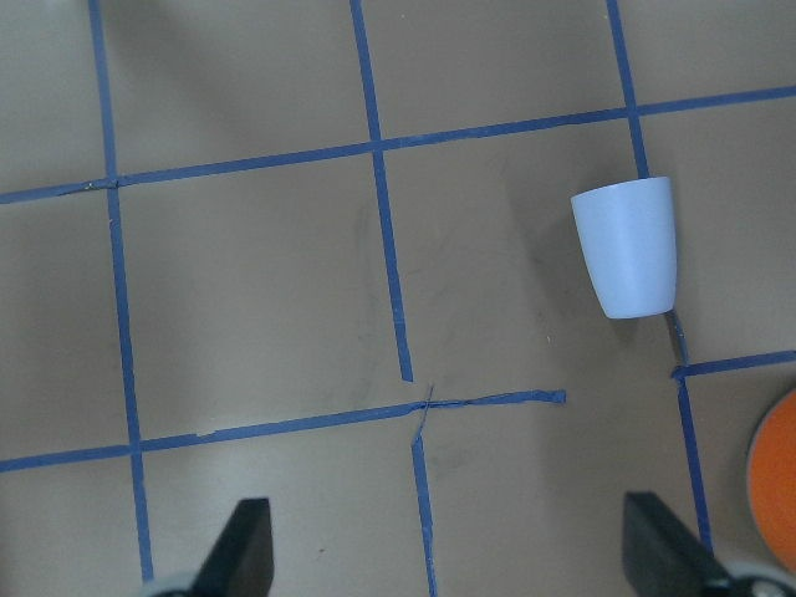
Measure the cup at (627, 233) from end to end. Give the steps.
Real span ≈ 10.7 cm
Endpoints: (619, 183), (641, 316)
Apparent span = √((641 - 619)² + (316 - 183)²) = 135 px
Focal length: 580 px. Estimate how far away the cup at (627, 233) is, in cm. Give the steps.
Distance from the camera = focal length × real span / apparent span = 580 × 10.7 / 135 = 46.0 cm
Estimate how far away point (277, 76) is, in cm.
53.0
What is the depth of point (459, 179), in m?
0.523
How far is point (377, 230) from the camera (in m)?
0.519
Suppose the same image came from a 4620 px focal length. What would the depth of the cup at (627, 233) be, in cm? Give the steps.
Distance from the camera = focal length × real span / apparent span = 4620 × 10.7 / 135 = 366.2 cm
